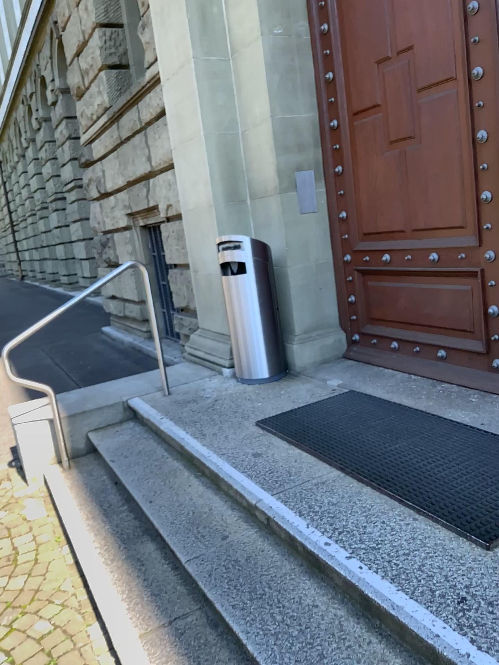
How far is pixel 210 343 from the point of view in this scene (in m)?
4.52

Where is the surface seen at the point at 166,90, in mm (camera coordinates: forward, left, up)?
(4473, 658, 1880)

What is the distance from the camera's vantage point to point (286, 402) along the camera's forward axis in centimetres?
345

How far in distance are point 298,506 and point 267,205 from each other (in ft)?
8.21

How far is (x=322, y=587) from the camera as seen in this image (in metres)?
1.92

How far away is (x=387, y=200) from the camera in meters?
3.54

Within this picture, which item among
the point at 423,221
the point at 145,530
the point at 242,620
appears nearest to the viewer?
the point at 242,620

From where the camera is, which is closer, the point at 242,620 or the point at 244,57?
the point at 242,620

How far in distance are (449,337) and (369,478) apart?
1.34m

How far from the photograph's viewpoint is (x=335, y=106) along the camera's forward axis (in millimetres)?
3822

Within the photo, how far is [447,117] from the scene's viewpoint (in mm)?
2994

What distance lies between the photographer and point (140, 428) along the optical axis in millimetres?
3785

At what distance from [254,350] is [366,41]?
210cm

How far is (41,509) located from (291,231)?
8.01 feet

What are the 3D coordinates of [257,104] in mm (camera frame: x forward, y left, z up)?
(3953, -64, 1569)

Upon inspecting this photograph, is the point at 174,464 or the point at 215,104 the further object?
the point at 215,104

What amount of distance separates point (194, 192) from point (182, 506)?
244cm

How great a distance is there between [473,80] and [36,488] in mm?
3570

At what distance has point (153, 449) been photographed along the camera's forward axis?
3385 mm

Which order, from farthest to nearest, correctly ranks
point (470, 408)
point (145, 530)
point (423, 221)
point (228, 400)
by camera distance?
point (228, 400)
point (423, 221)
point (470, 408)
point (145, 530)

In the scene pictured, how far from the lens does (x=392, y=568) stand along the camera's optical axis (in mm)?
1736

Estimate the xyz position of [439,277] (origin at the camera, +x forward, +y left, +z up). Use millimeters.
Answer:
(3289, -1126, 279)

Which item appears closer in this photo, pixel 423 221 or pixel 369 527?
pixel 369 527
